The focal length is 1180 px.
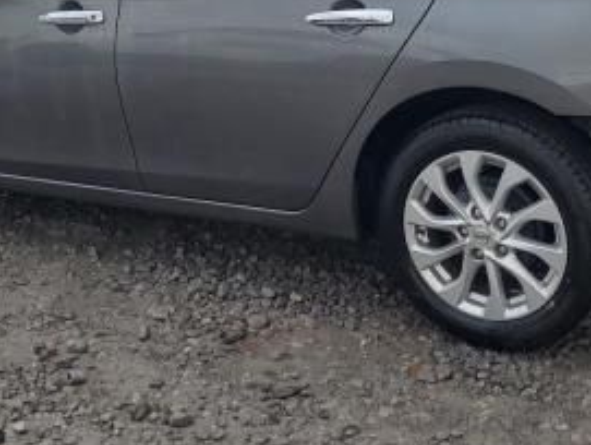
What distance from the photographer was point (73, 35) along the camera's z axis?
168 inches

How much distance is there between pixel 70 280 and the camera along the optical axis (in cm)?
459

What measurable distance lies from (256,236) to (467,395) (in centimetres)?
152

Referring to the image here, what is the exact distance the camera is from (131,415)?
3594mm

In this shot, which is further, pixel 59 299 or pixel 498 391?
pixel 59 299

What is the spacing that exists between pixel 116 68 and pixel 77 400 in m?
1.18

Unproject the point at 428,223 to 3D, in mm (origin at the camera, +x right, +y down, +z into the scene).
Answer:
(420, 3, 3707)

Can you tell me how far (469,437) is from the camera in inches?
131

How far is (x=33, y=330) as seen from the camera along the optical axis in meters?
4.21

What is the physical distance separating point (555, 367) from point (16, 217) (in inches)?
105

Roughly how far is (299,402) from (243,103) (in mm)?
1016

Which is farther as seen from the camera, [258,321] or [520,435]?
[258,321]

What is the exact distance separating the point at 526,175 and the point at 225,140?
1094 millimetres

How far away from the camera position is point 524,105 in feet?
11.5

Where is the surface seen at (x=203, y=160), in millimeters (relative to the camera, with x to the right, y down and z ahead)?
(-318, -218, 4131)

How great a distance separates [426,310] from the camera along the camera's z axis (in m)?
3.83

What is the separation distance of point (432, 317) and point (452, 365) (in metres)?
0.19

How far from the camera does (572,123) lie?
3.40 meters

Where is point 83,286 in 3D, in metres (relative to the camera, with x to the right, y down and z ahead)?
(-0.79, 0.24, 4.53)

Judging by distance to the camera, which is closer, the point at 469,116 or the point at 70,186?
the point at 469,116

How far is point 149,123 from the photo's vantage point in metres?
4.19
